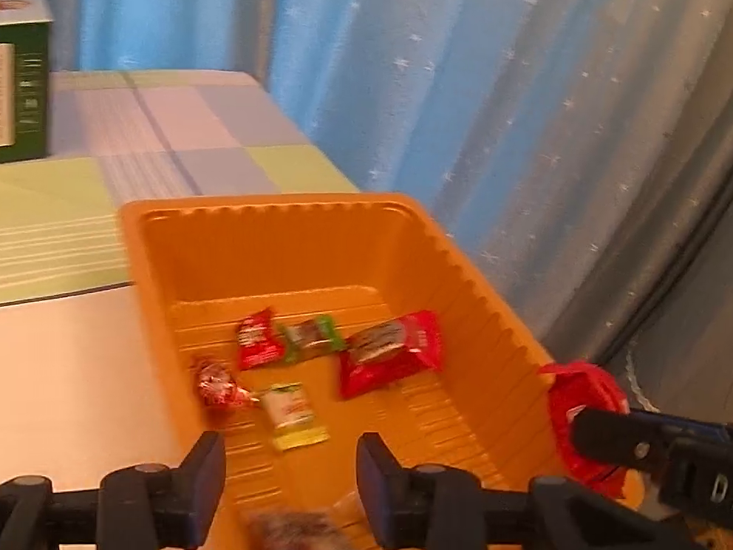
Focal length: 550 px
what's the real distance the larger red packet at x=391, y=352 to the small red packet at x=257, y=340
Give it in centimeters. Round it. roughly 8 cm
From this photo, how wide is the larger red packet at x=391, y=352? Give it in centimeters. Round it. roughly 4 cm
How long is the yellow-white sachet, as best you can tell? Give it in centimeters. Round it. roughly 4 cm
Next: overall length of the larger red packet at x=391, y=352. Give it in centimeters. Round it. roughly 6 cm
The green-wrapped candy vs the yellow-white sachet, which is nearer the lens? the yellow-white sachet
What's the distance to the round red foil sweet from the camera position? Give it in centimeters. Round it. roughly 30 cm
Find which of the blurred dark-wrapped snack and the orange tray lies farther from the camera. the orange tray
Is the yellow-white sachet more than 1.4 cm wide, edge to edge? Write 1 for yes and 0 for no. 1
